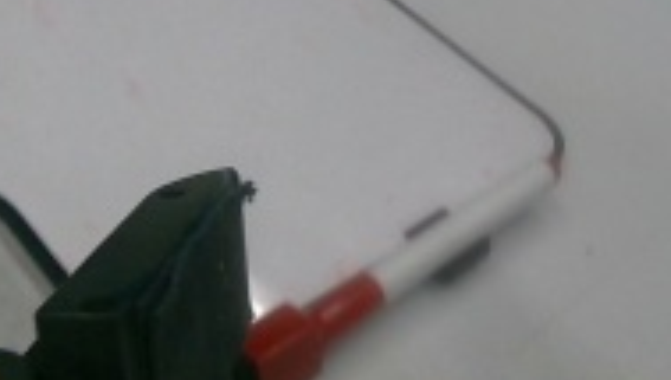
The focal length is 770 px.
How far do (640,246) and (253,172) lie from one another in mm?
119

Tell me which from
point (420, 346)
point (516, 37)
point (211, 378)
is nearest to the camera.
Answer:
point (211, 378)

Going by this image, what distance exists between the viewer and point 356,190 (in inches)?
8.68

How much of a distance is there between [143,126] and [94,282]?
15.5 centimetres

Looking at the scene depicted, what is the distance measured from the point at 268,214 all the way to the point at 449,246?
49 millimetres

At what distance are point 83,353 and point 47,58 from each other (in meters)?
0.18

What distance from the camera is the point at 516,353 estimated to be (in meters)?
0.19

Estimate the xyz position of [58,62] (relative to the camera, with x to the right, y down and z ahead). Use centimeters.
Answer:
(-8.0, -3.7, 23.6)

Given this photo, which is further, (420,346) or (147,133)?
(147,133)

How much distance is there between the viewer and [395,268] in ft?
0.65

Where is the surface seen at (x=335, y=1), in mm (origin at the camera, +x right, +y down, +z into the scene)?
(1, -69, 286)

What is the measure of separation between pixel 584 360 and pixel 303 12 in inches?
6.09

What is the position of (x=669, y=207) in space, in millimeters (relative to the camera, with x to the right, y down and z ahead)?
(110, 6, 244)

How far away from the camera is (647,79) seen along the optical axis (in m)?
0.29

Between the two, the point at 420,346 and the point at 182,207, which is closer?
the point at 182,207

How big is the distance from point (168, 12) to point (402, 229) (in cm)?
11.2

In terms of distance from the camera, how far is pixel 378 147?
23.4cm

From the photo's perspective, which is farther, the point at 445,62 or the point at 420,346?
the point at 445,62

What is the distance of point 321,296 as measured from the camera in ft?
0.62

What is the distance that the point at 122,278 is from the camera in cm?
7.4

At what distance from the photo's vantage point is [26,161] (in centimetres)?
20.7

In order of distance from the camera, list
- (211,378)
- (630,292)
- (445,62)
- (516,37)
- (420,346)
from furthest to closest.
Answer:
(516,37)
(445,62)
(630,292)
(420,346)
(211,378)

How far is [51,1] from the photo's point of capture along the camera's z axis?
0.840 ft
